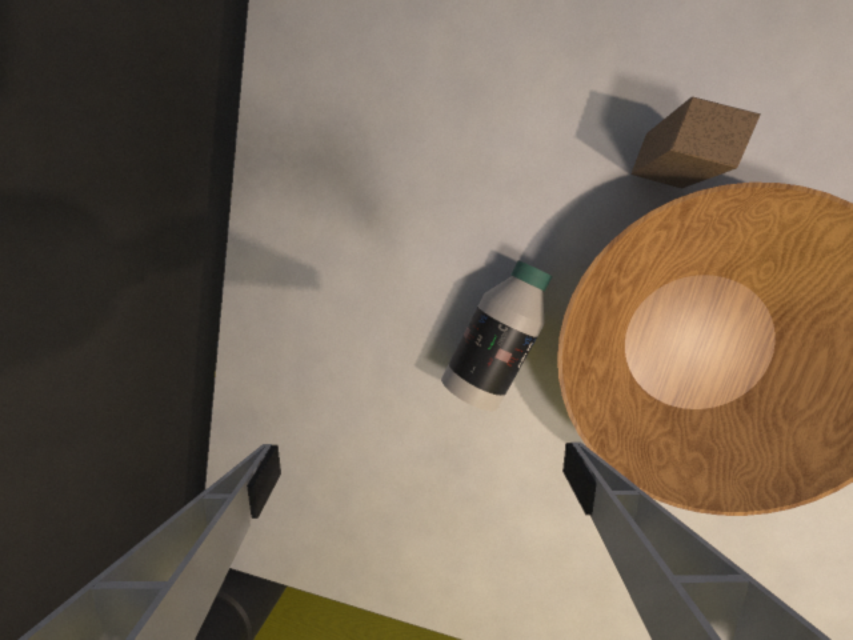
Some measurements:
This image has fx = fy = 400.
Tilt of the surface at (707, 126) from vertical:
90°
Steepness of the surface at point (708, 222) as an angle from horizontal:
41°
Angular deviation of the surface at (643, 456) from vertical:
48°
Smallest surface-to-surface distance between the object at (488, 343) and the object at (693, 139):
0.101 m
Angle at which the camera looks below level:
77°
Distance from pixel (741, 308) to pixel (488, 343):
0.203 m
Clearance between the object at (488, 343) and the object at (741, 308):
0.020 m
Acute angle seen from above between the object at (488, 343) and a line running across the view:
64°
